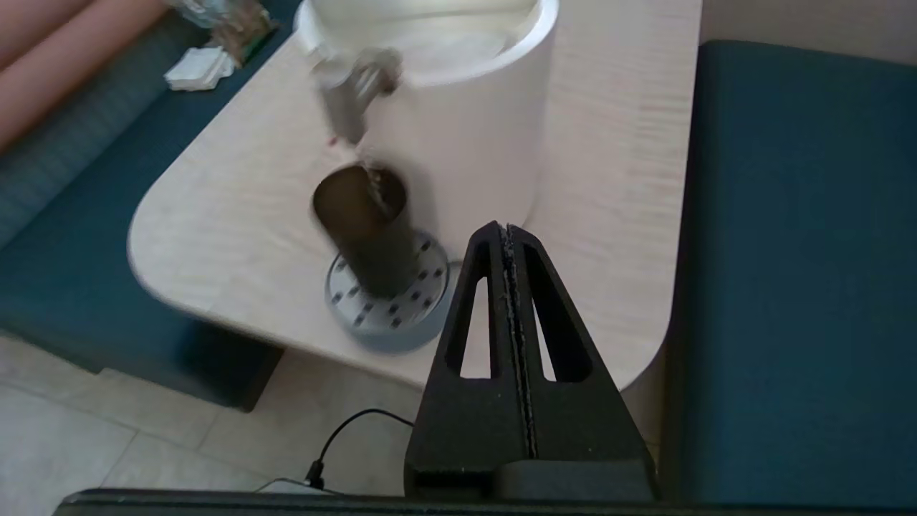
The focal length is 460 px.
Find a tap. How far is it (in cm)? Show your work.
Position in the image: (354, 83)
Endpoints: (328, 118), (374, 48)
Span in the image = √((374 − 328)² + (118 − 48)²) = 84 px
Real span ≈ 5.5 cm
Distance from the camera = focal length × real span ÷ span in the image = 460 × 5.5 ÷ 84 = 30.1 cm
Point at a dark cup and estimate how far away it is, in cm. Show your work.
Position in the image: (361, 210)
Endpoints: (339, 169), (413, 280)
Span in the image = √((413 − 339)² + (280 − 169)²) = 133 px
Real span ≈ 12.0 cm
Distance from the camera = focal length × real span ÷ span in the image = 460 × 12.0 ÷ 133 = 41.5 cm
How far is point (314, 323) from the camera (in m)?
0.479
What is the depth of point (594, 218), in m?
0.532
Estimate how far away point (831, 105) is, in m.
1.038
